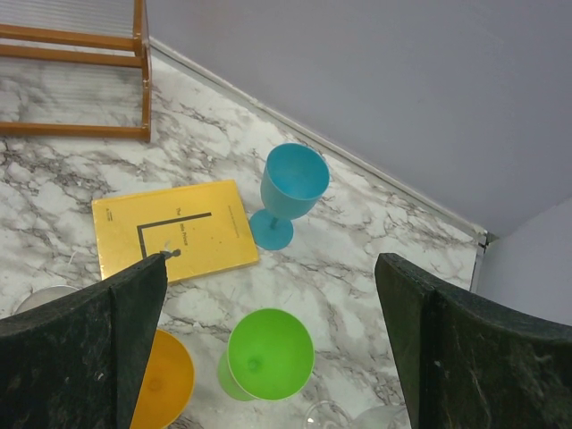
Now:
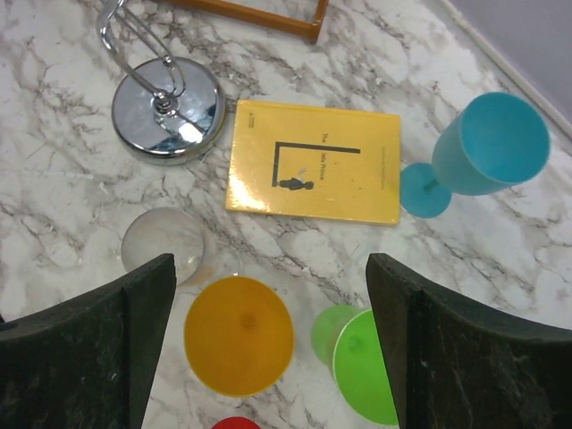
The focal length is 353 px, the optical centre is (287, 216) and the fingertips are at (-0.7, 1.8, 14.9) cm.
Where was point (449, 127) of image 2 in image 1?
[263, 175]
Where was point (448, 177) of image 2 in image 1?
[275, 209]
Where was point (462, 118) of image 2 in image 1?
[267, 166]
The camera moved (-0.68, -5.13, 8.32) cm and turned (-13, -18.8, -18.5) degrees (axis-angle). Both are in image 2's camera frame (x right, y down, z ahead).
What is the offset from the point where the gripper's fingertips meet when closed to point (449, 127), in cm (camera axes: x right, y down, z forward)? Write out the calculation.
In image 1: (263, 175)
Lens distortion: small
Without the rotation = (263, 175) rotated by (13, 18.8, 18.5) degrees = (411, 101)
Shift in x = 411 - 449 = -38 px
Pixels from centre = 411 - 287 = 124 px
Depth = (focal length * move right - pixels from centre * move ahead) / shift = (353 * (-0.68) - 124 * 8.32) / (-38) = (-240.04 - 1031.68) / (-38) = -1271.72 / (-38) = 33.5 cm
Right of the camera = (x - centre x) * depth / focal length = (449 - 287) * 33.5 / 353 = 15.4 cm
Down from the camera = (y - centre y) * depth / focal length = (127 - 216) * 33.5 / 353 = -8.4 cm
Offset = (right, down, depth) - fingertips = (15.4, -8.4, 33.5) - (-0.7, 1.8, 14.9) = (16.1, -10.2, 18.6) cm
Between the fingers? no
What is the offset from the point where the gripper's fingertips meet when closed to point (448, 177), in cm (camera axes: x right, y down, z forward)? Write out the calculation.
In image 1: (275, 209)
Lens distortion: small
Without the rotation = (275, 209) rotated by (13, 18.8, 18.5) degrees = (411, 142)
Shift in x = 411 - 448 = -37 px
Pixels from centre = 411 - 287 = 124 px
Depth = (focal length * move right - pixels from centre * move ahead) / shift = (353 * (-0.68) - 124 * 8.32) / (-37) = (-240.04 - 1031.68) / (-37) = -1271.72 / (-37) = 34.4 cm
Right of the camera = (x - centre x) * depth / focal length = (448 - 287) * 34.4 / 353 = 15.7 cm
Down from the camera = (y - centre y) * depth / focal length = (177 - 216) * 34.4 / 353 = -3.8 cm
Offset = (right, down, depth) - fingertips = (15.7, -3.8, 34.4) - (-0.7, 1.8, 14.9) = (16.4, -5.6, 19.5) cm
Between the fingers? no
